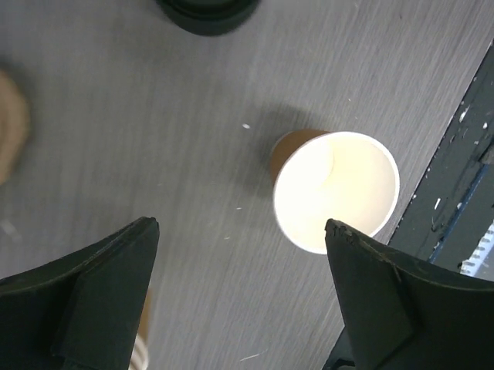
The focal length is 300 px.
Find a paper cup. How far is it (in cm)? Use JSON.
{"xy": [340, 176], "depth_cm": 26.4}
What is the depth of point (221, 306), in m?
0.338
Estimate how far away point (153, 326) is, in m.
0.337
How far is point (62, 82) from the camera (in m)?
0.243
